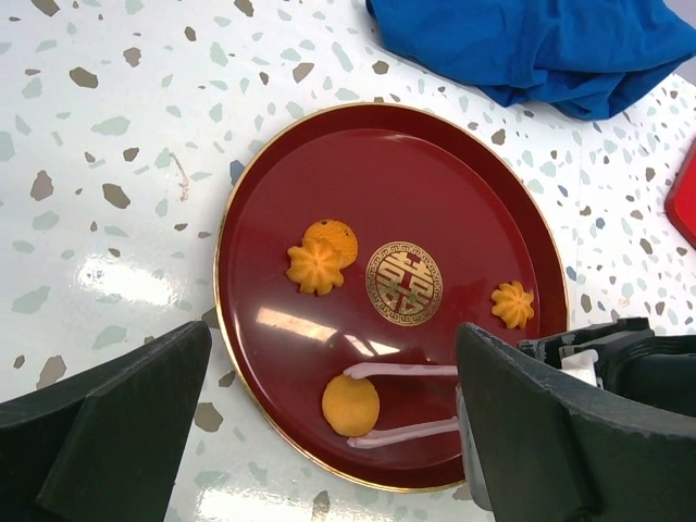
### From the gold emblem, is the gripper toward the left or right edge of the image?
left

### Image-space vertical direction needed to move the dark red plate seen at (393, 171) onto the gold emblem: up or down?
down

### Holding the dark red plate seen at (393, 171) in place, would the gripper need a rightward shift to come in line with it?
yep

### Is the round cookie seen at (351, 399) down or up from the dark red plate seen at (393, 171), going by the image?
down

